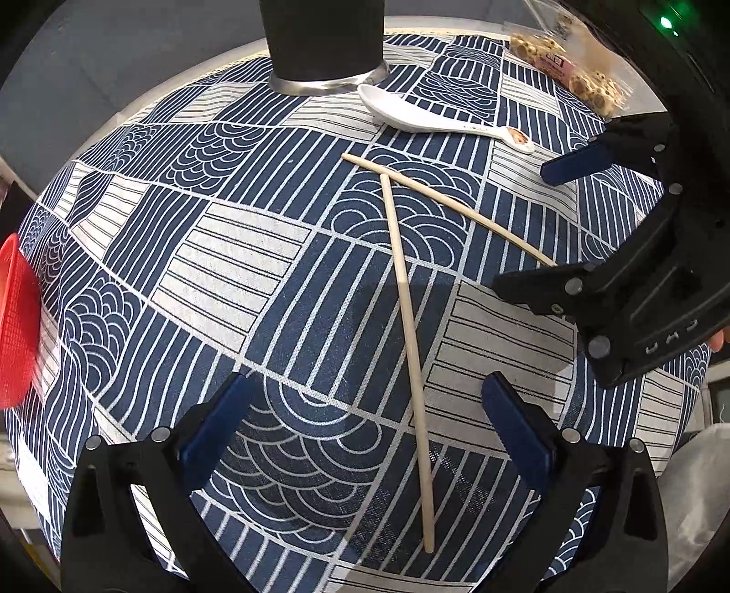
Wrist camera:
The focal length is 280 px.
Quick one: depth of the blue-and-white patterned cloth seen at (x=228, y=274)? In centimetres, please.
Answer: 12.7 centimetres
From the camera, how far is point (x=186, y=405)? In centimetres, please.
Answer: 10.4 centimetres
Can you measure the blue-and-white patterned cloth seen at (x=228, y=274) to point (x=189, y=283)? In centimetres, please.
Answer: 2.5 centimetres
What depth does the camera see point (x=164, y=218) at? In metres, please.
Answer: 0.143 metres
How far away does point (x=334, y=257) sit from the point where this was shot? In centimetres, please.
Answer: 13.0 centimetres
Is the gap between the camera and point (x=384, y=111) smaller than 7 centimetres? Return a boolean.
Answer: False
